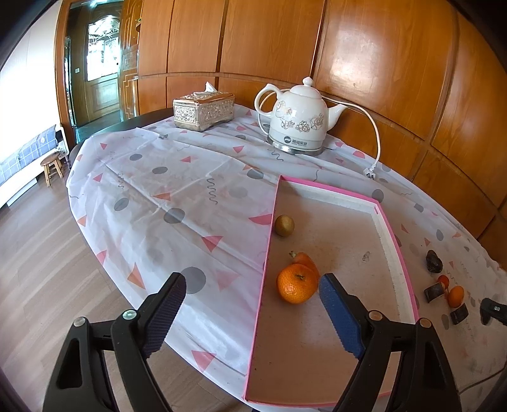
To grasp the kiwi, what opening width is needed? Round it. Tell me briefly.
About 1 inch, judging by the image.
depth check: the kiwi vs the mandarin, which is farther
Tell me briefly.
The kiwi sits farther back.
